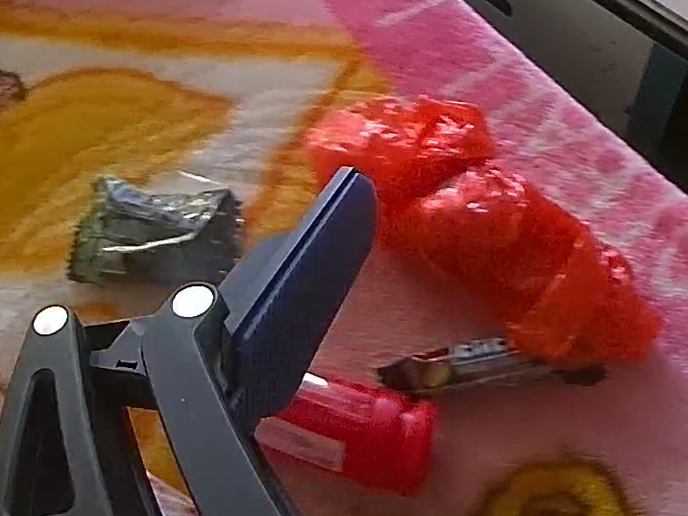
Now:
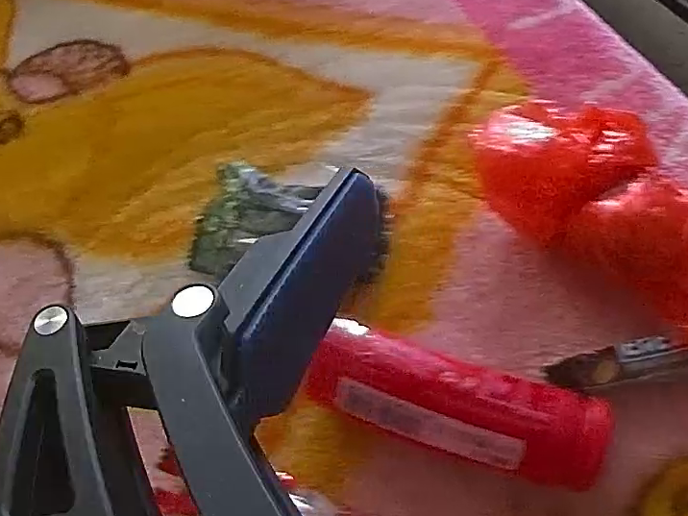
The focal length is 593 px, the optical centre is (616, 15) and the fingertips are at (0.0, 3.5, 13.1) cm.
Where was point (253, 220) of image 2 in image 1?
[117, 229]
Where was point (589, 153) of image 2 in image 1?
[417, 148]
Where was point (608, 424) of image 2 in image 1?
[430, 428]
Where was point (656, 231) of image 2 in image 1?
[477, 227]
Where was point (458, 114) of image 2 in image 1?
[315, 116]
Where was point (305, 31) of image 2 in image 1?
[180, 44]
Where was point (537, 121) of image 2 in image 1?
[375, 118]
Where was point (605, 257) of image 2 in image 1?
[430, 255]
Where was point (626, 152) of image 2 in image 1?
[454, 145]
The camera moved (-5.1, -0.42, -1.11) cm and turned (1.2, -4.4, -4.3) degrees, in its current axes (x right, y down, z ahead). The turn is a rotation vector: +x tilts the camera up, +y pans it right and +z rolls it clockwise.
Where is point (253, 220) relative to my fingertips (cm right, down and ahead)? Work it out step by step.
In image 1: (117, 229)
Lens distortion: too large to triangulate
Estimated depth ≈ 17.6 cm
Right of the camera ≈ -13.2 cm
Down from the camera ≈ 7.4 cm
From the fingertips = (right, down, depth) - fingertips = (-13.2, 7.4, 17.6) - (0.0, 3.5, 13.1) = (-13.2, 3.9, 4.5) cm
Between the fingers? no
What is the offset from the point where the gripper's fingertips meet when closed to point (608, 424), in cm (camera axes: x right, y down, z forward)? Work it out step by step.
In image 1: (430, 428)
Lens distortion: too large to triangulate
Estimated depth ≈ 15.0 cm
Right of the camera ≈ -0.2 cm
Down from the camera ≈ 12.5 cm
From the fingertips = (right, down, depth) - fingertips = (-0.2, 12.5, 15.0) - (0.0, 3.5, 13.1) = (-0.2, 9.0, 1.9) cm
Between the fingers? no
